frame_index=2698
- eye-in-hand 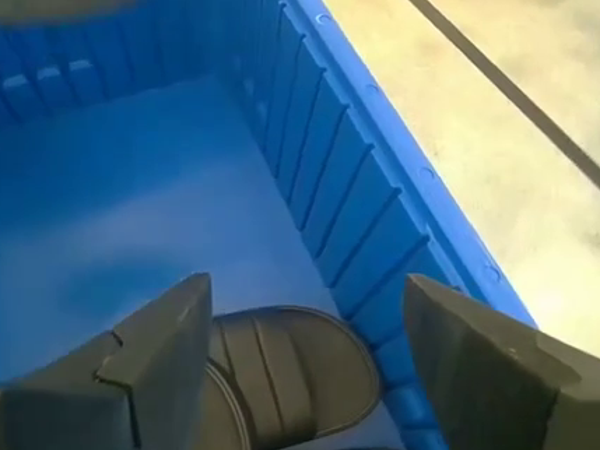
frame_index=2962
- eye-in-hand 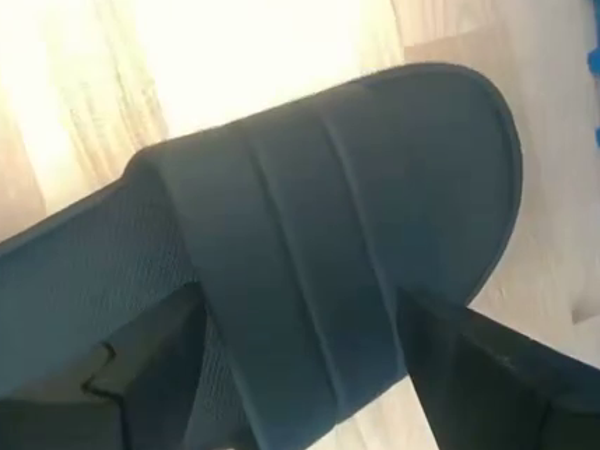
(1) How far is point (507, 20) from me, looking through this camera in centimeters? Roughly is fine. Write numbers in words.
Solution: eighteen centimetres
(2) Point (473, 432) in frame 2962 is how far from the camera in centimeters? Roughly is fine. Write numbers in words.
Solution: eight centimetres
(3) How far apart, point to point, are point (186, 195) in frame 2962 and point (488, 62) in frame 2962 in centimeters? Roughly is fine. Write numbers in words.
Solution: thirteen centimetres
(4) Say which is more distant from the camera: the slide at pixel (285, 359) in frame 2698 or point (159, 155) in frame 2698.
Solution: point (159, 155) in frame 2698
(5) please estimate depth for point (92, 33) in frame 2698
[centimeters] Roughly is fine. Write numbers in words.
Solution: forty-one centimetres
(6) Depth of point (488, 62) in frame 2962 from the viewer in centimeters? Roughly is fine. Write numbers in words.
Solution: seventeen centimetres
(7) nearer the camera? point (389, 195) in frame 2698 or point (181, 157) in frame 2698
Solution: point (389, 195) in frame 2698
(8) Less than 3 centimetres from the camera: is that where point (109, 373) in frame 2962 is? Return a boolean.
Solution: false
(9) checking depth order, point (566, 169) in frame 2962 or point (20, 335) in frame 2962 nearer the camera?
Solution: point (20, 335) in frame 2962
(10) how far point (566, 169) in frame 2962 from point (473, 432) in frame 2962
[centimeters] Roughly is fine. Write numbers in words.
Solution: fourteen centimetres
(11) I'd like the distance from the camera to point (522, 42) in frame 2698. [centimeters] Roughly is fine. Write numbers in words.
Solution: one hundred ninety-two centimetres
